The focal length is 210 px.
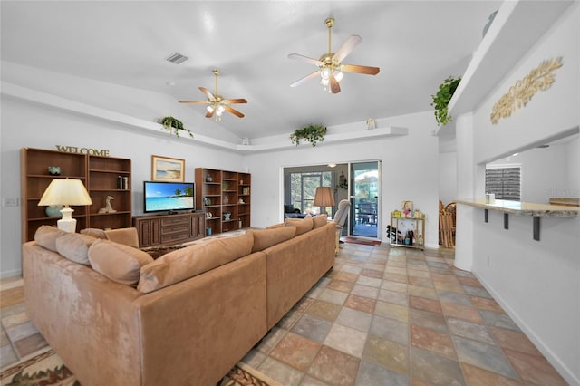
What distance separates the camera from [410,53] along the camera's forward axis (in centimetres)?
312

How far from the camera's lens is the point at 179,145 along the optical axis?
208 inches

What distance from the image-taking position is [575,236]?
53.9 inches

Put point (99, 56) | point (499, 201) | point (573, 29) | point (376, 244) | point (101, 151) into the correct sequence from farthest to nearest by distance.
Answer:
1. point (376, 244)
2. point (101, 151)
3. point (99, 56)
4. point (499, 201)
5. point (573, 29)

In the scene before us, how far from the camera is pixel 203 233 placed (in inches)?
208

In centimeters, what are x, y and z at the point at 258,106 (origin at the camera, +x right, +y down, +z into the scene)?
(-75, -206, 511)

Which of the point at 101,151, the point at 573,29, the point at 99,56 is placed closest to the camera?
the point at 573,29

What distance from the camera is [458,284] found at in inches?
108

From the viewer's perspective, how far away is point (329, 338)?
5.80ft

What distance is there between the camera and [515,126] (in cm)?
195

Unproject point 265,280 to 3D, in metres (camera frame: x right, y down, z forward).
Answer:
(-0.20, 0.69, 1.69)

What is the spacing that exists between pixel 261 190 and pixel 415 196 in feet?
14.0

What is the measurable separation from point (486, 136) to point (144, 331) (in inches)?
149

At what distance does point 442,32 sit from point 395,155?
2.58m

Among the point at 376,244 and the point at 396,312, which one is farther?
the point at 376,244

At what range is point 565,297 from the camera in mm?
1428

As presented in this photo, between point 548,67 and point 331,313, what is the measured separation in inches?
103

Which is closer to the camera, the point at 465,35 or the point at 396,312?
the point at 396,312

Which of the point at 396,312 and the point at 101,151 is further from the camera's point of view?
the point at 101,151

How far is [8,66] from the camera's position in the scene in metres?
3.04

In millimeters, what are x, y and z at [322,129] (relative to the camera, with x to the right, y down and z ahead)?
(812, -1612, 5402)

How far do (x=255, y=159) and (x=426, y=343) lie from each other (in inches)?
243

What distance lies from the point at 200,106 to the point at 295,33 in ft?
11.1
